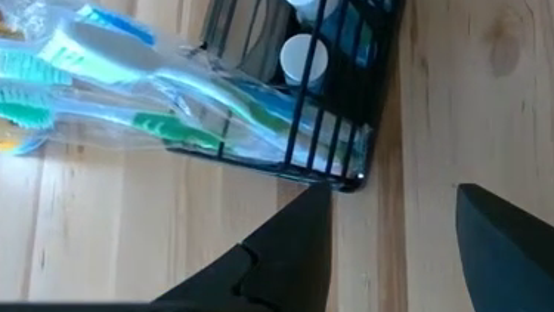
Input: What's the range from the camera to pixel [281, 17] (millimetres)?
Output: 254
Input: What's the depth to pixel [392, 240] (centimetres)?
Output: 28.6
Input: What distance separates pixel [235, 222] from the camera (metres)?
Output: 0.340
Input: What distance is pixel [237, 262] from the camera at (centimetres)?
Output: 7.1
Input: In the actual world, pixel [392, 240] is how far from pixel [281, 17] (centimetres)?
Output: 14.6
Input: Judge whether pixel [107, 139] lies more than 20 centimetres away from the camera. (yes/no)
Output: Yes
